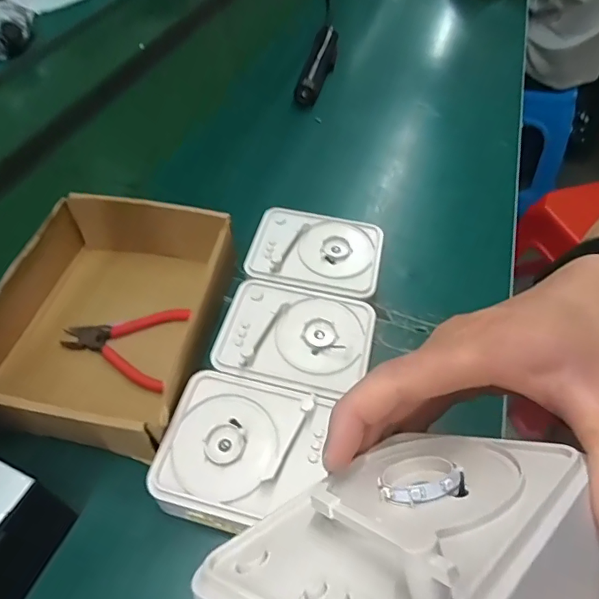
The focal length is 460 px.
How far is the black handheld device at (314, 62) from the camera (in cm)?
74.3
